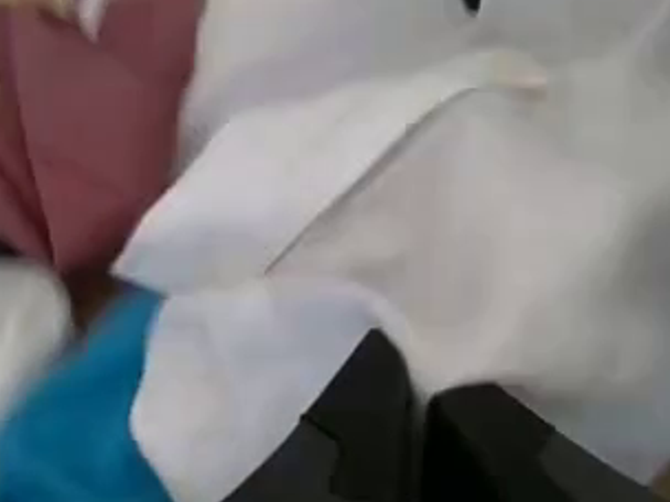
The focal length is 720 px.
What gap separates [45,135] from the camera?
330mm

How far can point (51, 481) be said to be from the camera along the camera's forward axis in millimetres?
261

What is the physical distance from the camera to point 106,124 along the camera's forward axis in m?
0.33

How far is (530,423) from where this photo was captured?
7.6 centimetres

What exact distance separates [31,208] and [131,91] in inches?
2.93

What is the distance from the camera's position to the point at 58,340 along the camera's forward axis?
30.3 centimetres

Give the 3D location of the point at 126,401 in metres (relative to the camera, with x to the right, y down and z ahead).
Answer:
(-0.080, 0.058, 0.276)

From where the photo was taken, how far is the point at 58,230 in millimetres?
311

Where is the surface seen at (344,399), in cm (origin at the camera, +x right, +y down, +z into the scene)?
(0.1, 1.7, 8.0)

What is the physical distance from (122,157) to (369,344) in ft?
0.85

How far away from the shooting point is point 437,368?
0.302ft

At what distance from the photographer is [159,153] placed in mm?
338

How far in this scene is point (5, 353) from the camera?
292 millimetres

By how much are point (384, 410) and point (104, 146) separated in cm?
28.2

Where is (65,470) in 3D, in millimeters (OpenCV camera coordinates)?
(-100, 81, 263)
